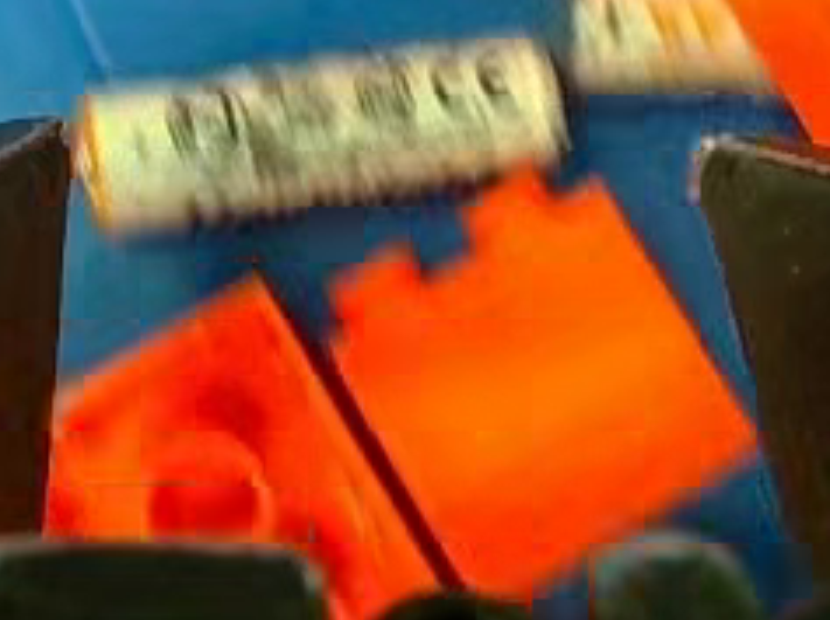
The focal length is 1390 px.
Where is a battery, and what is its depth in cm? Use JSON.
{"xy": [415, 117], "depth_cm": 13.3}
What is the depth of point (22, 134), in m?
0.115
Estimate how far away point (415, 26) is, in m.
0.147
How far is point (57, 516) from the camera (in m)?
0.127
